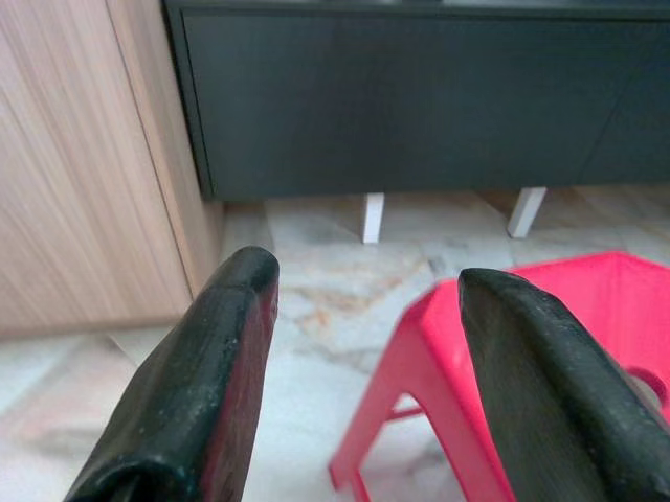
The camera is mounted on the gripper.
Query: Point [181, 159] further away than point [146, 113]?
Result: yes
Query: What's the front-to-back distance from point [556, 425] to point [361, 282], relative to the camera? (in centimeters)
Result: Depth difference is 88.3 cm.
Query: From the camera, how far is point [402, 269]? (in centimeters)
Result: Around 98.0 cm.
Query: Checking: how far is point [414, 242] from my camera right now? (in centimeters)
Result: 104.9 cm or so.
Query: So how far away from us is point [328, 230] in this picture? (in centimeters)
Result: Its depth is about 107.0 cm.
